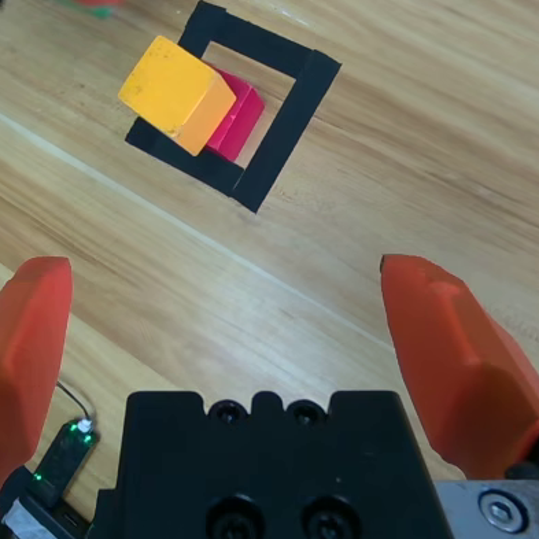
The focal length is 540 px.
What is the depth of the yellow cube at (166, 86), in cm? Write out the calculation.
Actual size: about 5.2 cm
Opposite edges: (137, 65), (219, 124)
Size in pixels = sqrt((219 - 137)^2 + (124 - 65)^2) = 101 px
Depth = focal length * actual size / size in pixels = 540 * 5.2 / 101 = 27.8 cm
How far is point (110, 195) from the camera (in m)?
0.358
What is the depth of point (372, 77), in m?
0.314
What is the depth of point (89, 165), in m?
0.363
